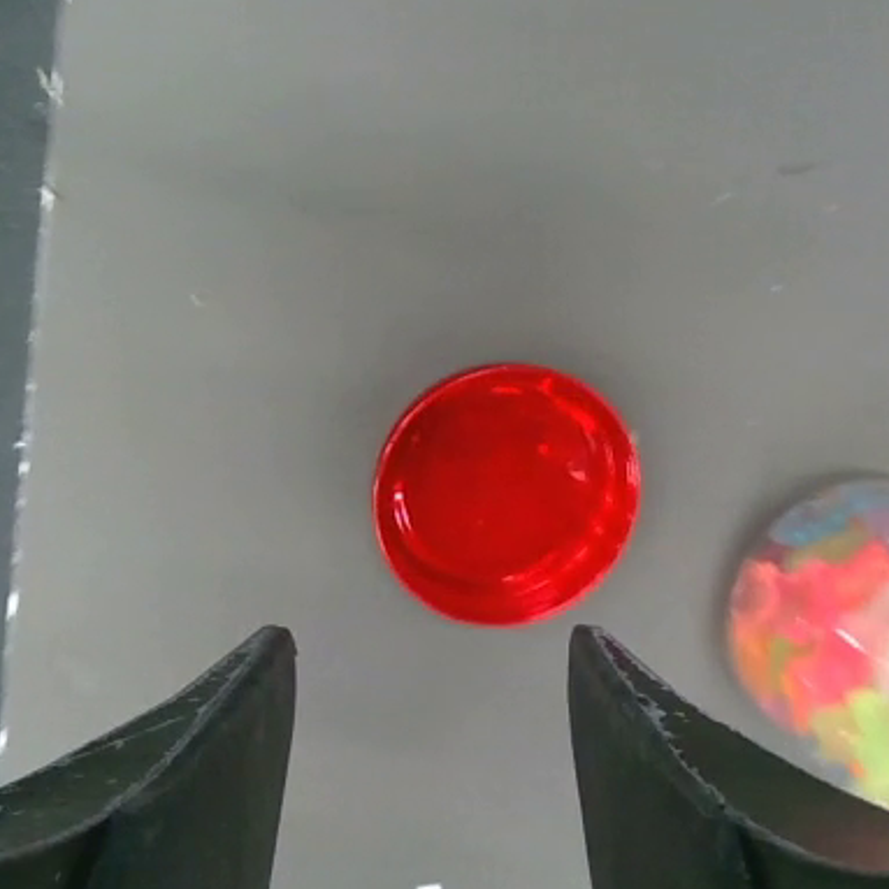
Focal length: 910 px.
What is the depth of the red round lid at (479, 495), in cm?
23.2
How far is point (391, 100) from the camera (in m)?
0.194
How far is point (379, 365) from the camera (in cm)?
21.2
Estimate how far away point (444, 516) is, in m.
0.223
